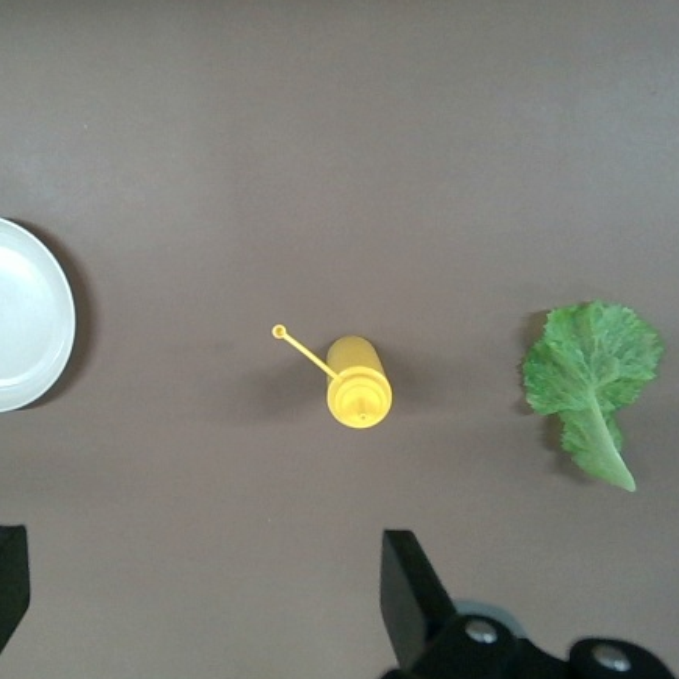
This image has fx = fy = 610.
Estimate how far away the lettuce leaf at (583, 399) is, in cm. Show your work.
Actual size ~ 14.2 cm
Opposite edges: (572, 456), (604, 304)
Apparent size = sqrt((604 - 572)**2 + (456 - 304)**2) = 155 px
Depth = focal length * actual size / apparent size = 610 * 14.2 / 155 = 55.9 cm
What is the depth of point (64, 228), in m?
0.597
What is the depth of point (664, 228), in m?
0.533
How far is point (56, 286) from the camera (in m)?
0.591
